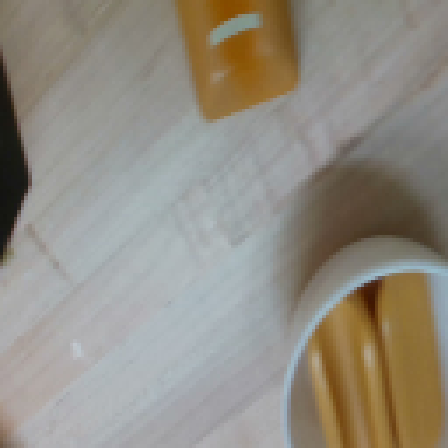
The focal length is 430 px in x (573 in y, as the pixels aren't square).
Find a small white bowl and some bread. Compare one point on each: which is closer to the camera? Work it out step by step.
Small white bowl: pixel (376, 341), depth ≈ 20.8 cm
Bread: pixel (239, 54), depth ≈ 18.3 cm
Depths: 18.3 < 20.8
Answer: bread
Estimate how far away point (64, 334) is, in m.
0.26
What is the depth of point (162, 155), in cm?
22.6
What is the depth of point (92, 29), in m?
0.21
